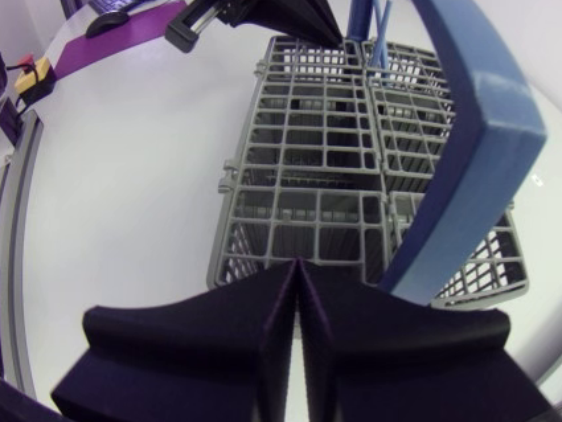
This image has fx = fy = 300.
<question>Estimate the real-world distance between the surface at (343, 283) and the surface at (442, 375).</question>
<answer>Approximately 0.039 m.</answer>
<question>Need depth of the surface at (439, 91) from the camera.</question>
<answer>Approximately 0.169 m.</answer>
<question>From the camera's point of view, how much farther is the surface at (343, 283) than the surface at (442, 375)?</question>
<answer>Approximately 0.037 m.</answer>
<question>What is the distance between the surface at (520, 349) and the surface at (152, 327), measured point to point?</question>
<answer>Approximately 0.292 m.</answer>
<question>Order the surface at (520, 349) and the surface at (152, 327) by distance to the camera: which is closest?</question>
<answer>The surface at (152, 327).</answer>
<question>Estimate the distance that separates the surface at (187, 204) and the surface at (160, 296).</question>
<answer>Approximately 0.093 m.</answer>
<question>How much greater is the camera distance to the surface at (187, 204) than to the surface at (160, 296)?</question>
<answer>Approximately 0.048 m.</answer>
